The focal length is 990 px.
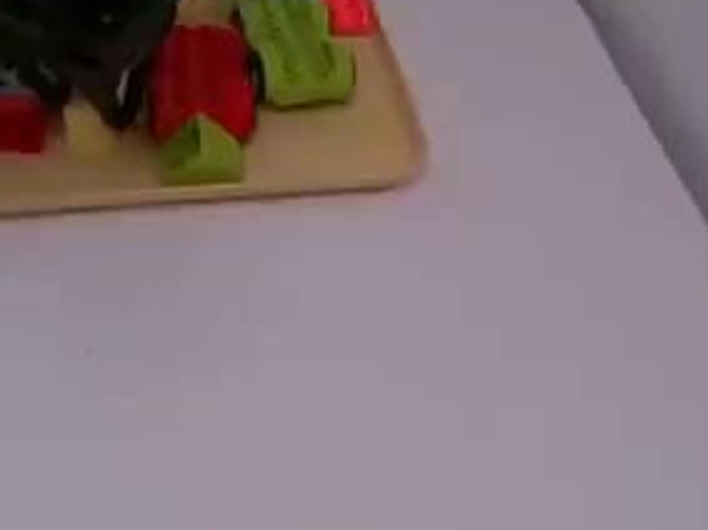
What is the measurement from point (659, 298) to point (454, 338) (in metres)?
0.120

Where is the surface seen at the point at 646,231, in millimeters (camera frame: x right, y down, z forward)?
(167, -19, 563)

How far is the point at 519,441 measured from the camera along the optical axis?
1.510ft

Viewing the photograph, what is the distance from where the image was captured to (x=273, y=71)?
582 millimetres

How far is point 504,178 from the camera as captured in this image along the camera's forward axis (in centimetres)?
57.9

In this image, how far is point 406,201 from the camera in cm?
55.9

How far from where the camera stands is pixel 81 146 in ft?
1.823

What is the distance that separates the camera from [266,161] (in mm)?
563

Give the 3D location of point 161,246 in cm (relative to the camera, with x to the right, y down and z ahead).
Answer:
(-10.2, -1.0, 51.7)

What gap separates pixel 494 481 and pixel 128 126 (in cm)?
29.3

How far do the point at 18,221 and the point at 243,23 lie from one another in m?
0.191

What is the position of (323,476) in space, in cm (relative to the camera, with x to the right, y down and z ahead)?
(-1.3, 9.4, 43.7)

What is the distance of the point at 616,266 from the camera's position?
0.542 m

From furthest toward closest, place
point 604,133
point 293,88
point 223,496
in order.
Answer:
point 604,133 > point 293,88 > point 223,496

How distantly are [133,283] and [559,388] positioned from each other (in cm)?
21.9

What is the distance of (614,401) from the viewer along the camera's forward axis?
482 mm

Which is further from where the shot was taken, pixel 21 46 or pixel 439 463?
pixel 21 46

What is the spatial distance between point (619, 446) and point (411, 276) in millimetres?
136

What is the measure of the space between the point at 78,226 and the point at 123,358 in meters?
0.092

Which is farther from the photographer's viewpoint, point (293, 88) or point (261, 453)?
point (293, 88)

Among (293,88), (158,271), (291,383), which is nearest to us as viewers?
(291,383)

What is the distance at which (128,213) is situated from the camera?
53.0 centimetres
